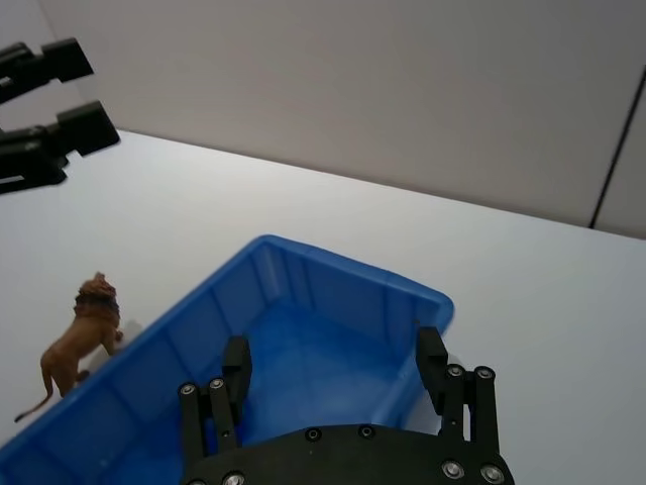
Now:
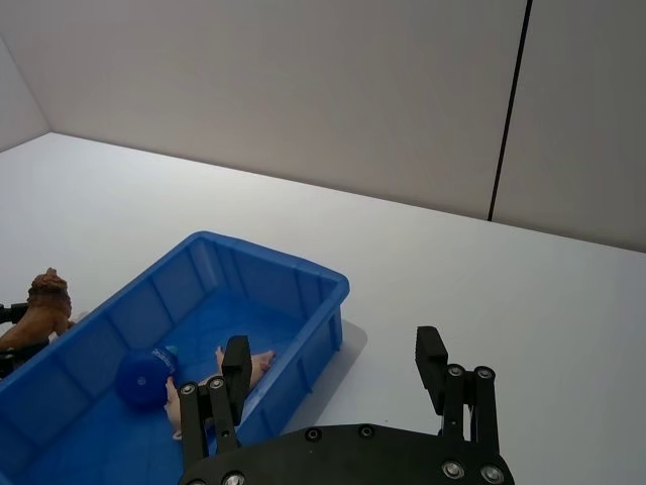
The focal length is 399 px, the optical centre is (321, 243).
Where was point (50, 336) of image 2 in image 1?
[97, 350]
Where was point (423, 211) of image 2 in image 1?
[509, 216]
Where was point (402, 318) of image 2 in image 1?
[503, 345]
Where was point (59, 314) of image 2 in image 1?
[107, 325]
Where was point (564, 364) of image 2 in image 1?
out of view
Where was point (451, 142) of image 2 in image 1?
[553, 137]
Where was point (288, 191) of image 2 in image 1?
[349, 190]
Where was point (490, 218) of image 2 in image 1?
[592, 226]
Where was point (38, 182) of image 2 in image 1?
[82, 175]
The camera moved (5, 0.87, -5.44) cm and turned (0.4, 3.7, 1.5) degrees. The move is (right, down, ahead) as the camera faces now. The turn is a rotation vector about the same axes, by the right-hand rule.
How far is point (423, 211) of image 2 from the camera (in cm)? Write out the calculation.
Same point in image 1: (509, 216)
Lens distortion: small
Corrected for the turn = (509, 216) rotated by (-0.4, -3.7, -1.5) degrees = (478, 215)
Parallax in x = 478 - 423 = 55 px
Pixels from centre = 478 - 321 = 157 px
Depth = (focal length · move right - pixels from centre · move ahead) / parallax = (399 · 5 - 157 · (-5.44)) / 55 = (1995 - (-854.08)) / 55 = 2849.08 / 55 = 51.8 cm
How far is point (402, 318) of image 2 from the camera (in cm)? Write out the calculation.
Same point in image 1: (503, 345)
Lens distortion: small
Corrected for the turn = (503, 345) rotated by (-0.4, -3.7, -1.5) degrees = (476, 341)
Parallax in x = 476 - 402 = 74 px
Pixels from centre = 476 - 321 = 155 px
Depth = (focal length · move right - pixels from centre · move ahead) / parallax = (399 · 5 - 155 · (-5.44)) / 74 = (1995 - (-843.2)) / 74 = 2838.2 / 74 = 38.4 cm
